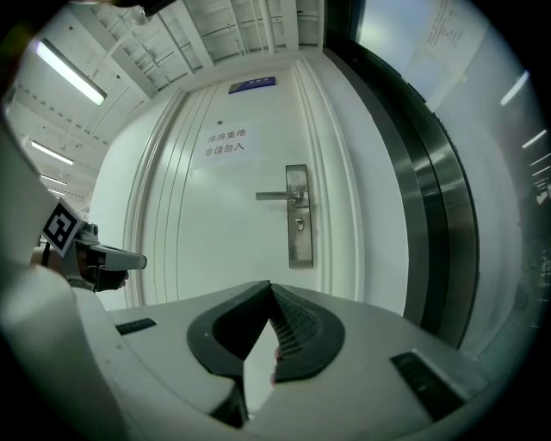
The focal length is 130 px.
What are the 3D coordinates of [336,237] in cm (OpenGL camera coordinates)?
(17.0, -5.2, -33.8)

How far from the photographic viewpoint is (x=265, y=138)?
48.2 centimetres

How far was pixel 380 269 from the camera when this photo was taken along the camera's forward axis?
309 millimetres

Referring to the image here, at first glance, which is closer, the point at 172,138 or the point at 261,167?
the point at 261,167

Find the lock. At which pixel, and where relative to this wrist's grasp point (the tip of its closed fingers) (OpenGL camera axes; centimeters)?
(298,225), offset (7.9, 3.3, -28.6)

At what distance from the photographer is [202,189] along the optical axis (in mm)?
468

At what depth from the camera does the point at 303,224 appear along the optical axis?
39.0 centimetres

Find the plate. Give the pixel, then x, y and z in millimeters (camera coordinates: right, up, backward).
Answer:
(300, 249), at (75, -92, -378)

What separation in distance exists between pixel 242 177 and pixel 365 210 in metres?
0.427

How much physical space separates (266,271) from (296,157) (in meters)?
0.409

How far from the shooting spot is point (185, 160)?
516 mm

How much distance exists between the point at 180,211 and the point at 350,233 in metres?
0.615

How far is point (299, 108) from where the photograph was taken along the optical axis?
1.641 ft

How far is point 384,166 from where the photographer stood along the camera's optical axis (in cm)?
36.9

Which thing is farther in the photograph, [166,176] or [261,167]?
[166,176]

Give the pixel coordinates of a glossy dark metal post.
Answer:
[434, 225]

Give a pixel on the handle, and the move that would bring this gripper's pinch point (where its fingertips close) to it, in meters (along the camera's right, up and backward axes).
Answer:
(278,195), offset (0.017, 0.116, -0.250)

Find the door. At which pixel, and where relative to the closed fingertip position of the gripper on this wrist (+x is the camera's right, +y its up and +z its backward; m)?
[215, 251], offset (-0.195, -0.058, -0.307)

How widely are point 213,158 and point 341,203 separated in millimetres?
520

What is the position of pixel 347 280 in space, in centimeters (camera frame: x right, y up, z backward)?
(19.6, -16.7, -30.4)

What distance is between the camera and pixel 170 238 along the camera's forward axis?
445 mm
